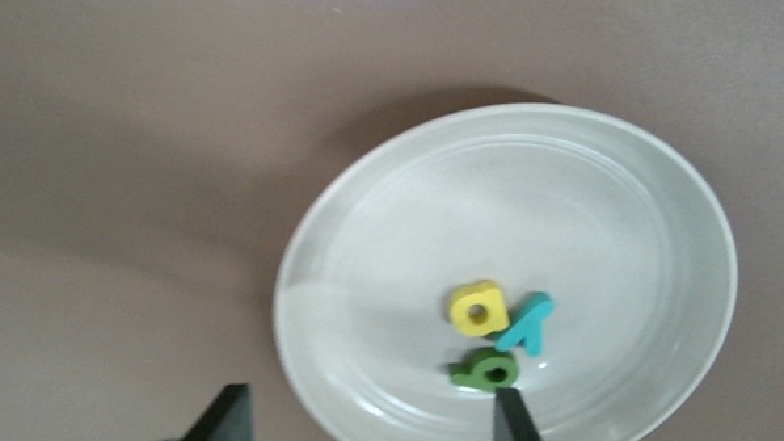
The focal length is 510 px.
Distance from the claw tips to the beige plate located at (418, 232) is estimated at 81 mm.
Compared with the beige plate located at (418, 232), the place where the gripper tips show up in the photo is lower.
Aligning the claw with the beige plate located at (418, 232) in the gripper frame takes 15 mm right and 48 mm up.
